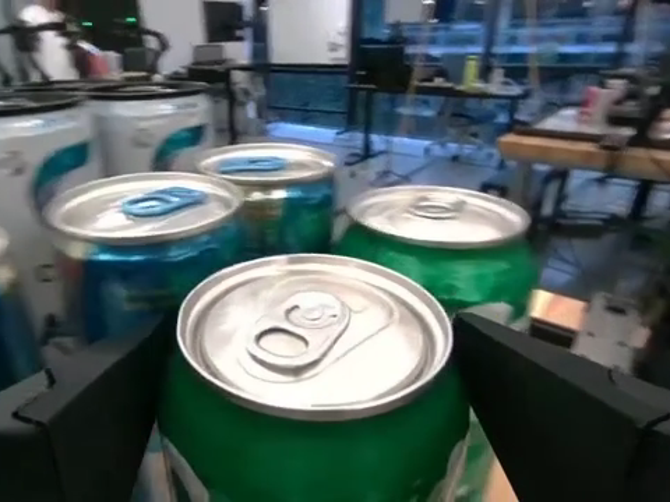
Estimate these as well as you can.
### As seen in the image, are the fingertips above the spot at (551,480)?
Yes

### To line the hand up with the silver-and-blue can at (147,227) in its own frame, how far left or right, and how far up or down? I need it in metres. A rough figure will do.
Left 0.04 metres / up 0.02 metres

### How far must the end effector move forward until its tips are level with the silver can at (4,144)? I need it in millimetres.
44 millimetres

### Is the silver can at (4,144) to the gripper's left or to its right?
Left

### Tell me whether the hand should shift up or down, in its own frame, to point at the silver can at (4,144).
Up

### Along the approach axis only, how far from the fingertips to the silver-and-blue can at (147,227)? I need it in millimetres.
14 millimetres

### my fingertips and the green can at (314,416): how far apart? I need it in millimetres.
31 millimetres

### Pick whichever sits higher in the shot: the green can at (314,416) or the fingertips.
The fingertips

